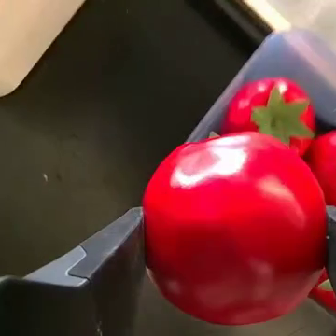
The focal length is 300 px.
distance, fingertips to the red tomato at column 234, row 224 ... 2 centimetres
